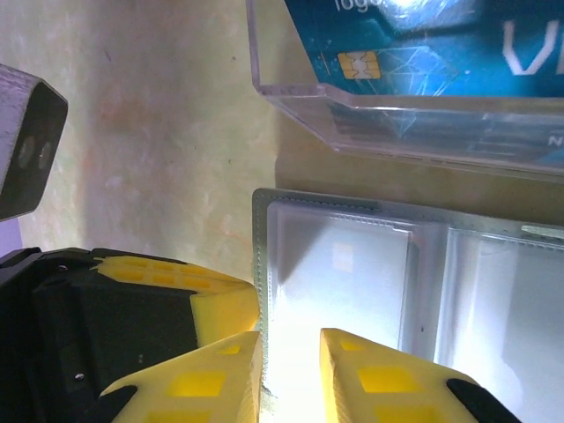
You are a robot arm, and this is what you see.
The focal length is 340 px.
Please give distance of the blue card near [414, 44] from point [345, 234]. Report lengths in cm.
6.5 centimetres.
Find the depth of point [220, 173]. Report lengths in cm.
17.8 centimetres.
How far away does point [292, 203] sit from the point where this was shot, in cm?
14.2 centimetres.
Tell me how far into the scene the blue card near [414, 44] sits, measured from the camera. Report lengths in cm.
7.7 centimetres.
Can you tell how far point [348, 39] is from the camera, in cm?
8.5 centimetres.
